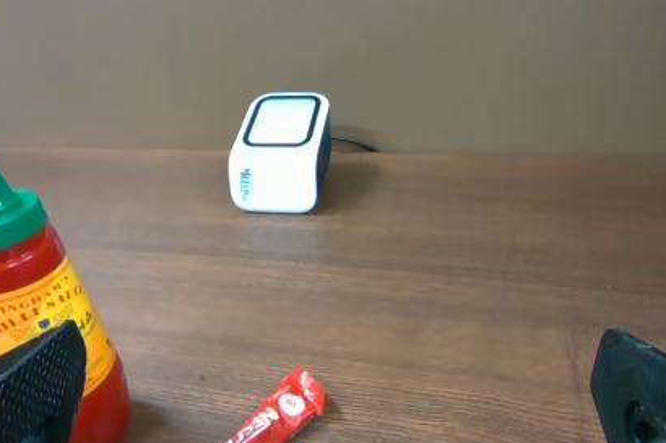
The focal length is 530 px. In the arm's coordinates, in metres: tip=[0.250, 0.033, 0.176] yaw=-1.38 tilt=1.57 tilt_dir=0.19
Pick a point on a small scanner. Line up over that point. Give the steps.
Small scanner: pixel (280, 174)
Spot straight below the gripper: below the picture
Offset right in the picture ≈ -0.068 m
Offset up in the picture ≈ 0.385 m
Picture right, in the arm's axes = (cos(yaw), sin(yaw)) = (cos(-1.38), sin(-1.38)) = (0.190, -0.982)
Picture up, in the arm's axes = (-sin(yaw), cos(yaw)) = (0.982, 0.190)
Move = offset right × picture right + offset up × picture up = -0.068 × (0.190, -0.982) + 0.385 × (0.982, 0.190) = (0.365, 0.140) m
Goal = tip + move = (0.250, 0.033) + (0.365, 0.140) = (0.615, 0.173) m
Length of the move = √(0.365² + 0.140²) = 0.391 m
Lined up to begin with (within 0.02 m)? 0.391 ≥ 0.02, so no
